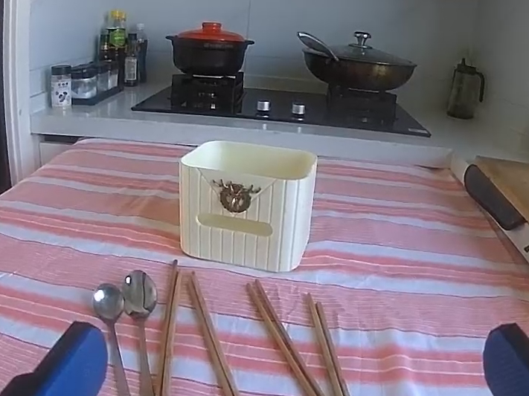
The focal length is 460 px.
The real-world width of the red-lidded pot is close to 20 centimeters.
Between the metal spoon at (108, 297) and the red-lidded pot, the nearer to the camera turns out to be the metal spoon.
The black gas hob lies at roughly 122 centimeters from the camera.
